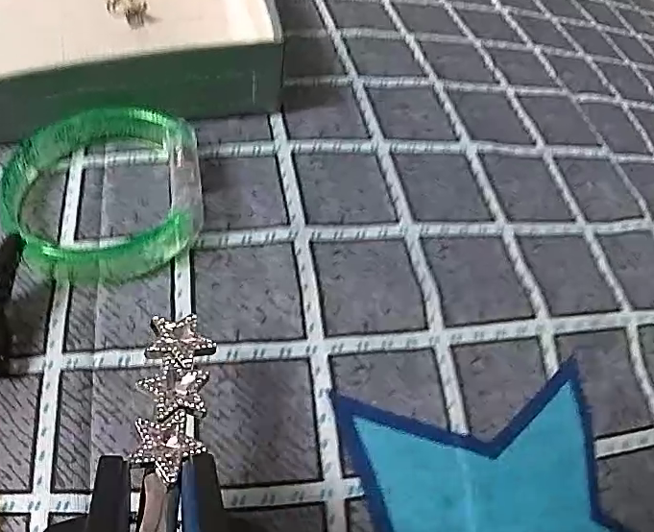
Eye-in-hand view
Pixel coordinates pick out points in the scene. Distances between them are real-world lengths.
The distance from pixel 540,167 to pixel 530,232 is 1.6 inches.
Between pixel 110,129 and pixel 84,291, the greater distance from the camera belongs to pixel 110,129.
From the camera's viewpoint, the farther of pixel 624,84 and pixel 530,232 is pixel 624,84.
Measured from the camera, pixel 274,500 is 5.7 inches away.
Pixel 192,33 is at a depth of 10.5 inches.
